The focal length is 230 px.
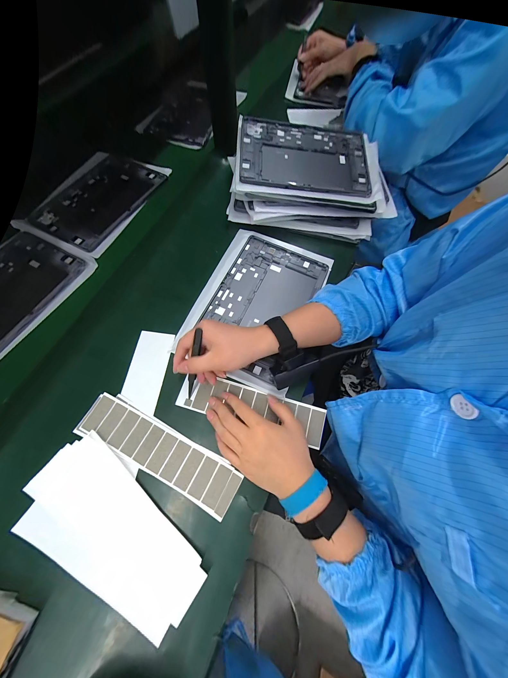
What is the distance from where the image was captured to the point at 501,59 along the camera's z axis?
383 mm

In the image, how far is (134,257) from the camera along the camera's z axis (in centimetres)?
44.5

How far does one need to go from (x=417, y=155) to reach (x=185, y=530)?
81.4 centimetres

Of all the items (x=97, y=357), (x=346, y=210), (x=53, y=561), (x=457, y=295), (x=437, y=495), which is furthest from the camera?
(x=346, y=210)

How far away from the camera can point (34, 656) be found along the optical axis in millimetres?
248

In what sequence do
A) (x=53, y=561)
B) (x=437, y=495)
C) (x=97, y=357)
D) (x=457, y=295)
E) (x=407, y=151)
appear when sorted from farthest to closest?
(x=407, y=151) → (x=97, y=357) → (x=53, y=561) → (x=457, y=295) → (x=437, y=495)

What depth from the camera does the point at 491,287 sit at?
194 millimetres

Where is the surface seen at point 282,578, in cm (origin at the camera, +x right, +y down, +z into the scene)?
(10.1, 84.1, 81.8)

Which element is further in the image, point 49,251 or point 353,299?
point 49,251

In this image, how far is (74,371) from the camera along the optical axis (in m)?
0.37

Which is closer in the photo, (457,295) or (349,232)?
(457,295)

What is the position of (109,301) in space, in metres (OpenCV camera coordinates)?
(-0.252, -0.066, 0.406)

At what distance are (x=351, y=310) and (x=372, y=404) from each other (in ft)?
0.41

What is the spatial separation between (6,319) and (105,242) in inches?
8.40

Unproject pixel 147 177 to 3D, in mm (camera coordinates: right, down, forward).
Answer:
(-250, -382, 549)

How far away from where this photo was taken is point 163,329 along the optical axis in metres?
0.39

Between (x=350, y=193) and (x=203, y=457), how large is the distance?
525 mm

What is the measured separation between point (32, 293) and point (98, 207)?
0.753ft

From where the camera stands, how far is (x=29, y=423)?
13.06 inches

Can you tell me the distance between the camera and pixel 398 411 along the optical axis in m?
0.23

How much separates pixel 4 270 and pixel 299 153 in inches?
23.96

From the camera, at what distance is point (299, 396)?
0.35 meters

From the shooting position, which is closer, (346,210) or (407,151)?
(346,210)
